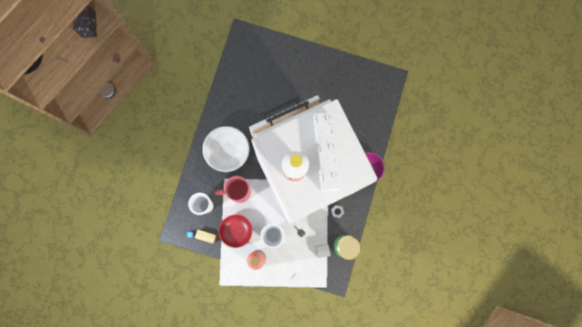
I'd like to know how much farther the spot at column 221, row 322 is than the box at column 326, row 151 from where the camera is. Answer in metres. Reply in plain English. In this image, the spot at column 221, row 322 is behind the box at column 326, row 151 by roughly 1.06 metres.
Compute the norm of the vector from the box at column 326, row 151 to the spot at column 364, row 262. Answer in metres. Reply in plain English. A string stretched from the box at column 326, row 151 to the spot at column 364, row 262 would measure 1.30 metres.
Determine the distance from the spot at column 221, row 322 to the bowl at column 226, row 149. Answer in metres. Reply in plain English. In the real scene, the spot at column 221, row 322 and the bowl at column 226, row 149 are separated by 1.13 metres, point to point.
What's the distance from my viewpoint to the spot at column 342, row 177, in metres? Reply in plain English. The camera depth at the spot at column 342, row 177 is 1.07 metres.
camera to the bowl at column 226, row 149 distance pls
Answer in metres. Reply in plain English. The camera is separated from the bowl at column 226, row 149 by 1.41 metres.
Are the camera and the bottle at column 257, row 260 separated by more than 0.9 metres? yes
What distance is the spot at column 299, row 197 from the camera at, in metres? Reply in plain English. The range from the camera to the spot at column 299, row 197 is 1.06 metres.
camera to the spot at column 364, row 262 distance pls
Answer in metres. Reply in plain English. Seen from the camera, the spot at column 364, row 262 lies at a depth of 2.17 metres.
